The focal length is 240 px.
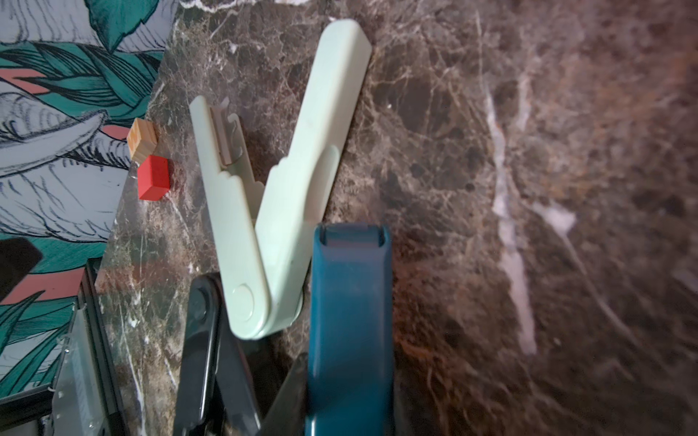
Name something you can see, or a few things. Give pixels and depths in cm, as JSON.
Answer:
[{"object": "dark teal pliers", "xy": [347, 321], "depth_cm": 7.5}, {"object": "narrow mint pliers", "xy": [279, 212], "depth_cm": 11.4}, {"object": "black pliers", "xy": [200, 339], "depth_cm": 13.5}]

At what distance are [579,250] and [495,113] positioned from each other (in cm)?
5.0

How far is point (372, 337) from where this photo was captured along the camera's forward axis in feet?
0.25

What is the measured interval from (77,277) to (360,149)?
0.49m

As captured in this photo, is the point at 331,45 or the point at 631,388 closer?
the point at 631,388

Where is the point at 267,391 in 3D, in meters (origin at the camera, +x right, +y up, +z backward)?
(-0.040, -0.079, -0.123)

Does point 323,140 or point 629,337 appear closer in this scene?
point 629,337

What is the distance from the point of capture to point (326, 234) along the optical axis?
0.08 metres

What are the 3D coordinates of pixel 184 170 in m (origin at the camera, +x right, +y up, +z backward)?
(-0.141, 0.043, -0.214)

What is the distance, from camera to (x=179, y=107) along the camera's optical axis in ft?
0.74

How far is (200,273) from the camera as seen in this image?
0.628 ft

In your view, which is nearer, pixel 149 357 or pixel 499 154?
pixel 499 154

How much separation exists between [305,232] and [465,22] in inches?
4.03

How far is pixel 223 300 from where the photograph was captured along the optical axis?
0.440 feet

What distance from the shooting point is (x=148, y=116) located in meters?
0.27

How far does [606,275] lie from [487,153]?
0.05 m

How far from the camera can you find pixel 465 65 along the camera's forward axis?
95 millimetres

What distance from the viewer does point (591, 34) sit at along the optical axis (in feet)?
0.25
